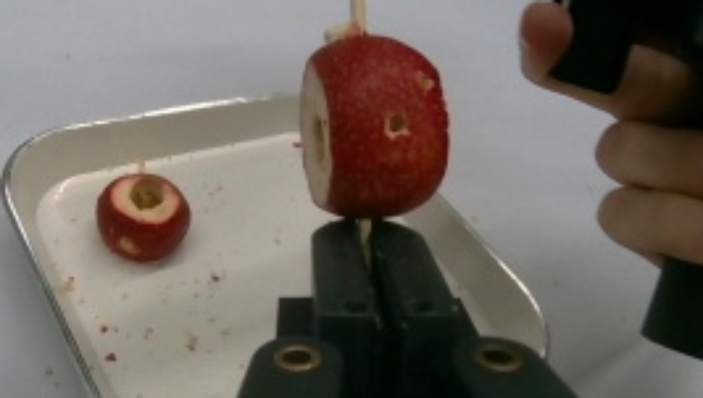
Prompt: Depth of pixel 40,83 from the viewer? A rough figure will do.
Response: 23 cm.

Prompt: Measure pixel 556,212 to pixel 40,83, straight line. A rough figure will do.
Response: 25 cm.

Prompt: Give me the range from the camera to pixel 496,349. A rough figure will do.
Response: 7 cm.

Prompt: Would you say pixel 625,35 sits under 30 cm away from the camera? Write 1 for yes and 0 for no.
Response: 1

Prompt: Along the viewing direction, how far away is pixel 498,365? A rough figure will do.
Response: 7 cm.

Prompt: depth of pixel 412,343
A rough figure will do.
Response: 7 cm.

